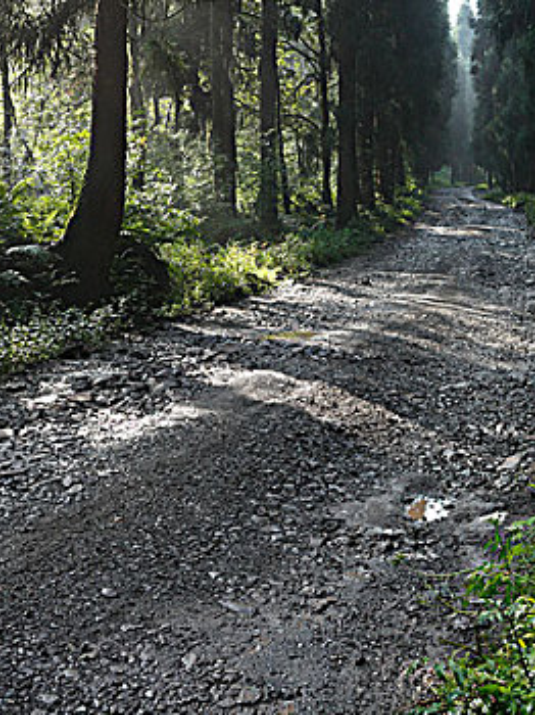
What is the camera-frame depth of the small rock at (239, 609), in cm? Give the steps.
Edges: (218, 602), (255, 613)
True span parallel to the image plane ≈ 18.3 cm
Span in pixels = sqrt((255 - 218)^2 + (613 - 602)^2) = 39 px
Focal length ≈ 760 px
Distance from the camera = focal length * true span / span in pixels = 760 * 18.3 / 39 = 356.6 cm
